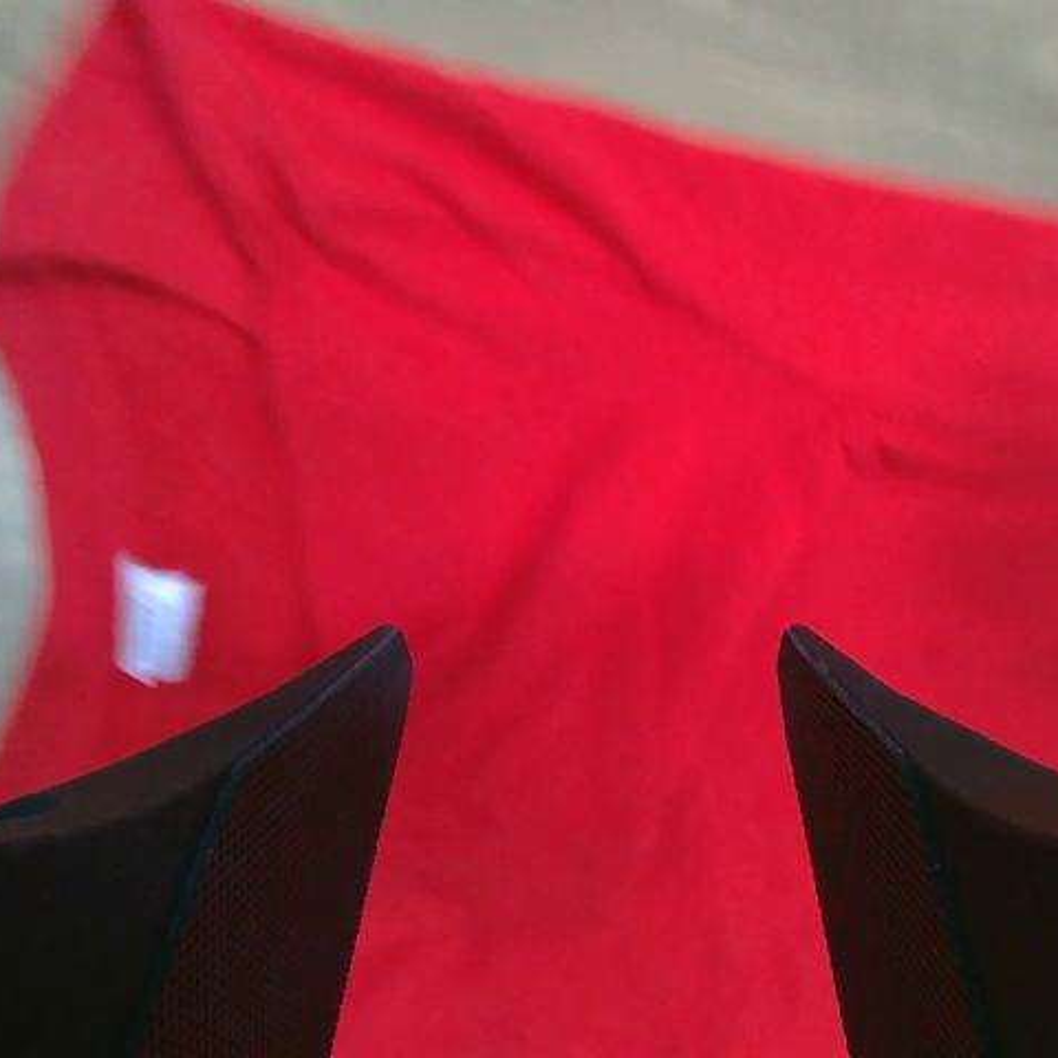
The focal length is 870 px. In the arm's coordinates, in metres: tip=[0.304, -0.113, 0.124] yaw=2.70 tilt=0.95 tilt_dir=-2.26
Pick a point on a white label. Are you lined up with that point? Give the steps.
White label: at (157, 620)
Where the gripper would land, going straight down: (487, 619)
Offset right in the picture ≈ -0.085 m
Offset up in the picture ≈ 0.002 m
Picture right, in the arm's axes = (cos(yaw), sin(yaw)) = (cos(2.70), sin(2.70)) = (-0.904, 0.427)
Picture up, in the arm's axes = (-sin(yaw), cos(yaw)) = (-0.427, -0.904)
Move = offset right × picture right + offset up × picture up = -0.085 × (-0.904, 0.427) + 0.002 × (-0.427, -0.904) = (0.076, -0.038) m
Goal = tip + move = (0.304, -0.113) + (0.076, -0.038) = (0.380, -0.151) m
Distance to move = √(0.076² + (-0.038)²) = 0.085 m
Lined up (within 0.02 m)? 0.085 ≥ 0.02, so no
